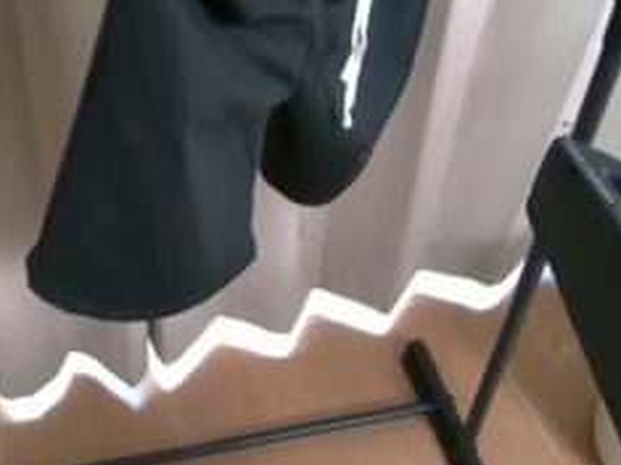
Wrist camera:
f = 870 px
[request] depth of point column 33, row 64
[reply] 1.00 m.
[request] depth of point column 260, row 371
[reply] 1.47 m.
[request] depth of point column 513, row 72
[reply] 1.27 m.
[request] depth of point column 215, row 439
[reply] 1.37 m.
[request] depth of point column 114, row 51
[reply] 0.51 m.
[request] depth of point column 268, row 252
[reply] 1.33 m.
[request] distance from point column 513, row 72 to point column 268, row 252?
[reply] 0.43 m.
